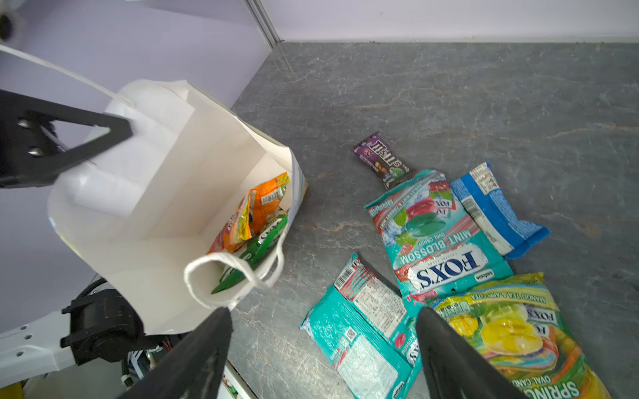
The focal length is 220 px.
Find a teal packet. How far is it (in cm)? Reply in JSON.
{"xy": [358, 323], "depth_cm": 29.3}
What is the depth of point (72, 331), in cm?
31.2
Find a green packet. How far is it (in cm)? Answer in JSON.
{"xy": [254, 250], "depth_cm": 31.9}
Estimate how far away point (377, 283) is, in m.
0.317
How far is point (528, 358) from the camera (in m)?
0.225
